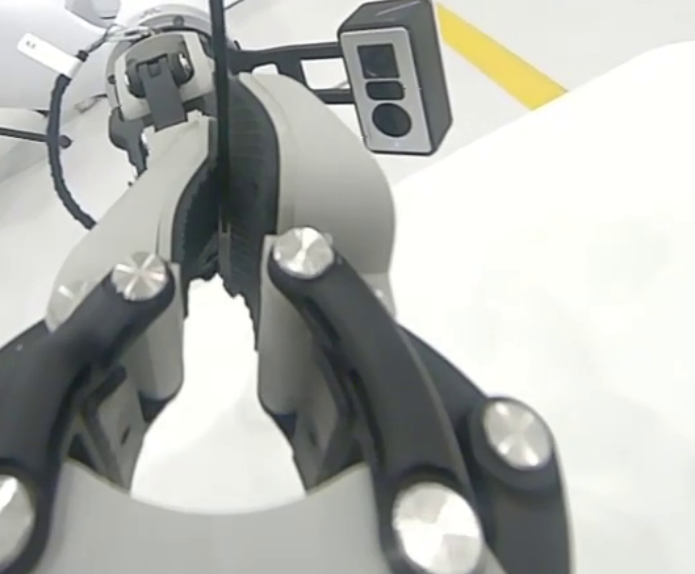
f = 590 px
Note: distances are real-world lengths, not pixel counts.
> So how far is pixel 434,302 from pixel 3,217?
211.3 cm
> Relative to the camera, is pixel 434,302 nearer than pixel 631,480? Write 1 for yes and 0 for no.
0
> How far do you reckon pixel 653,4 is from pixel 29,532?
186.2 cm
> Tell me how far it is between pixel 661,466 and pixel 379,29.
27.3 cm
> Which is further off, pixel 29,532 or pixel 379,29?
pixel 379,29
> Depth-wise, pixel 3,217 or pixel 653,4: which comes first?
pixel 653,4
> For this image, determine the depth of pixel 661,466.
38.0 cm
